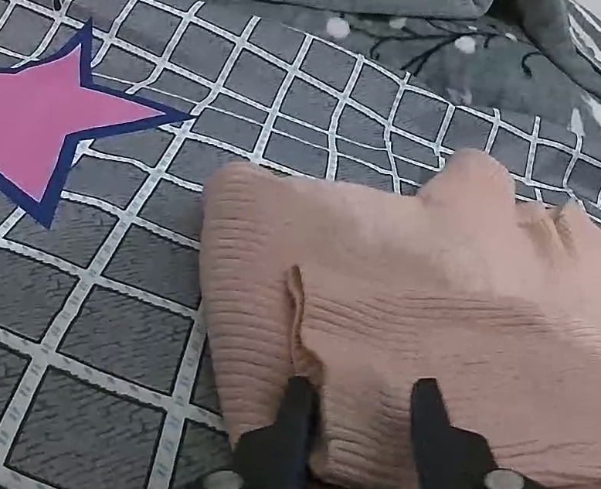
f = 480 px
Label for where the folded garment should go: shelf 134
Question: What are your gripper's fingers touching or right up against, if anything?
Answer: The folded peach-pink ribbed fabric

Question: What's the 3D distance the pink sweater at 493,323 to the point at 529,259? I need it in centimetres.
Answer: Approx. 10.5 centimetres

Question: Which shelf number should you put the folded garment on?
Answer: Shelf 134

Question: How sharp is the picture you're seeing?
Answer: Somewhat soft and slightly blurry

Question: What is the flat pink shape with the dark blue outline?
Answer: A star

